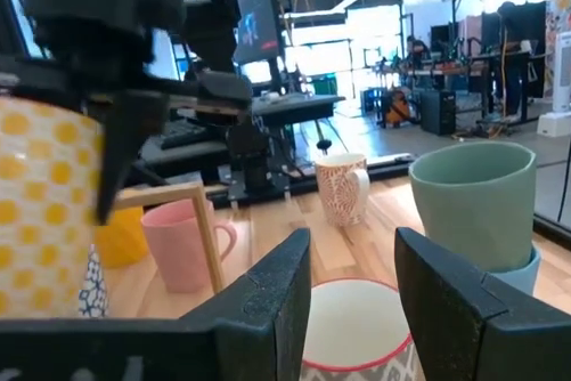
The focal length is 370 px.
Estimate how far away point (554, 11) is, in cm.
413.0
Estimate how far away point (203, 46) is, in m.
0.53
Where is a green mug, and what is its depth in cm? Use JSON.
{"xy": [492, 196], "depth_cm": 24.3}
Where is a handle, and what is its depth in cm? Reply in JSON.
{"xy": [359, 177], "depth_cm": 56.3}
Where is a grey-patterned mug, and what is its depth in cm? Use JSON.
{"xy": [92, 293], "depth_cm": 40.1}
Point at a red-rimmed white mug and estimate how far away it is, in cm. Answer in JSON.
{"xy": [359, 342], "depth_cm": 20.4}
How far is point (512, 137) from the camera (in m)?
4.23
